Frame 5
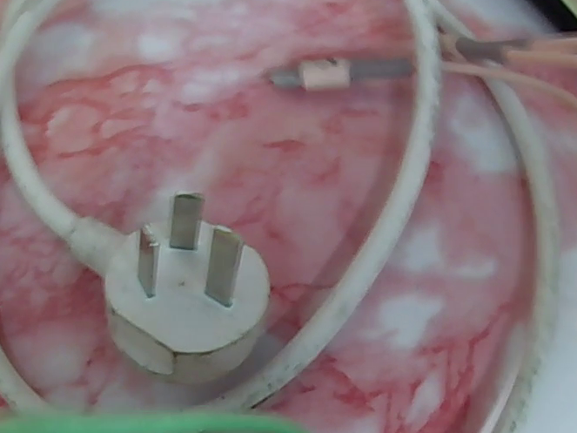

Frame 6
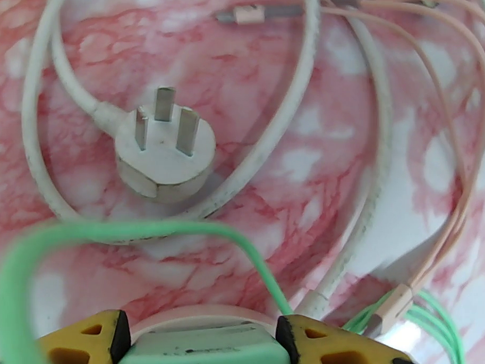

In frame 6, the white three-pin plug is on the left.
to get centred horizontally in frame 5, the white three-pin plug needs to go right.
